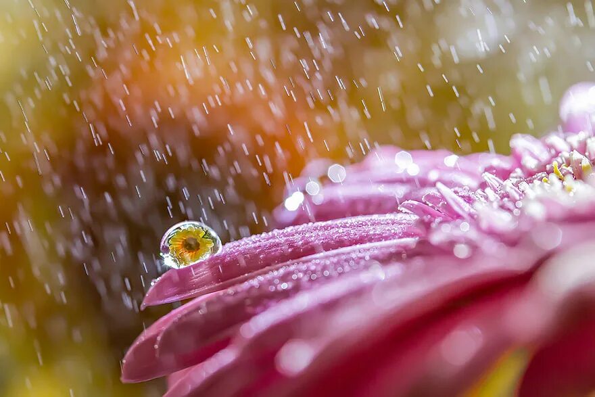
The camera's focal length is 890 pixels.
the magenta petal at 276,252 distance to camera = 3.1 inches
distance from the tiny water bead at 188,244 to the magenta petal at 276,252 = 0.5 inches
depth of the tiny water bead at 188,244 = 3.4 inches
